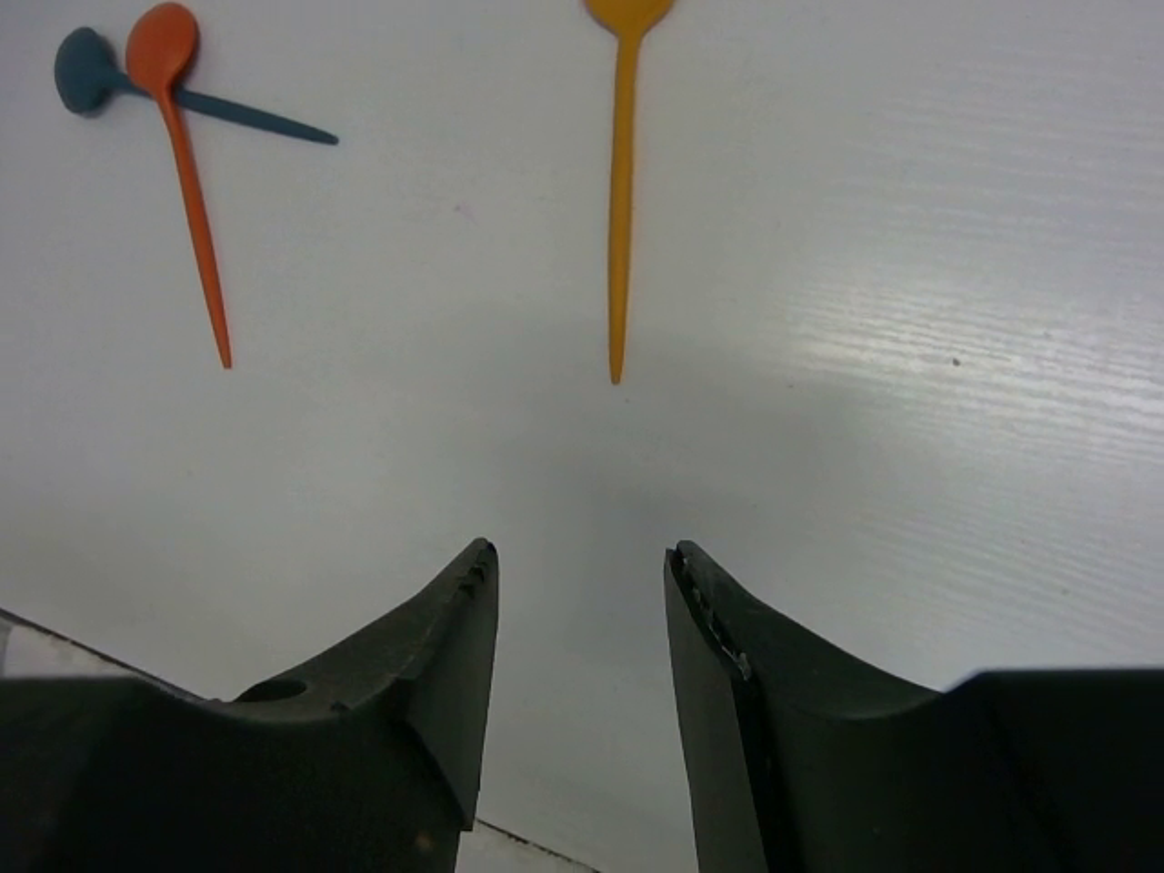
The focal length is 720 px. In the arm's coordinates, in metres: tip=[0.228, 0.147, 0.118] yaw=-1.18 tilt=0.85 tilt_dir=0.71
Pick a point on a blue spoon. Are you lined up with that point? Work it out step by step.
Blue spoon: pixel (86, 71)
Going straight down, the gripper lands at: (699, 486)
Gap right in the picture ≈ -0.300 m
Gap up in the picture ≈ 0.197 m
Picture right, in the arm's axes = (cos(yaw), sin(yaw)) = (cos(-1.18), sin(-1.18)) = (0.381, -0.925)
Picture up, in the arm's axes = (-sin(yaw), cos(yaw)) = (0.925, 0.381)
Move = gap right · picture right + gap up · picture up = -0.300 · (0.381, -0.925) + 0.197 · (0.925, 0.381) = (0.068, 0.353) m
Target = tip + move = (0.228, 0.147) + (0.068, 0.353) = (0.296, 0.500) m
Distance to move = √(0.068² + 0.353²) = 0.359 m
Lined up (within 0.02 m)? 0.359 ≥ 0.02, so no
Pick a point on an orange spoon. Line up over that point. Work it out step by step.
Orange spoon: pixel (164, 37)
Going straight down, the gripper lands at: (699, 486)
Gap right in the picture ≈ -0.250 m
Gap up in the picture ≈ 0.206 m
Picture right, in the arm's axes = (cos(yaw), sin(yaw)) = (cos(-1.18), sin(-1.18)) = (0.381, -0.925)
Picture up, in the arm's axes = (-sin(yaw), cos(yaw)) = (0.925, 0.381)
Move = gap right · picture right + gap up · picture up = -0.250 · (0.381, -0.925) + 0.206 · (0.925, 0.381) = (0.095, 0.310) m
Target = tip + move = (0.228, 0.147) + (0.095, 0.310) = (0.323, 0.457) m
Distance to move = √(0.095² + 0.310²) = 0.324 m
Lined up to begin with (within 0.02 m)? 0.324 ≥ 0.02, so no
